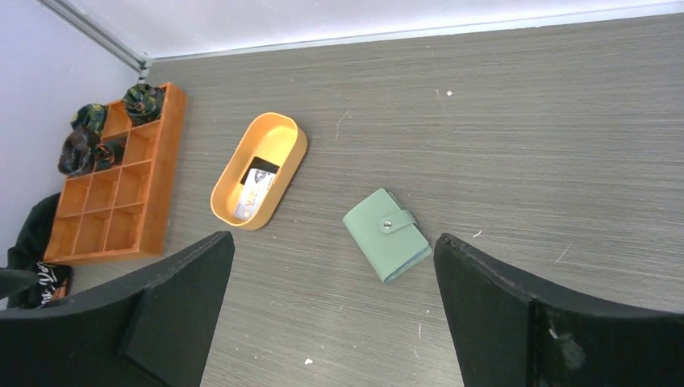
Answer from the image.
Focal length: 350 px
Operator: How far is the white card from the fingertips along the camera's axes (x right, y down, z forward)? Express x, y, z in meters as the signed offset from the fingertips to it.
Robot: (-0.125, -0.051, 0.427)
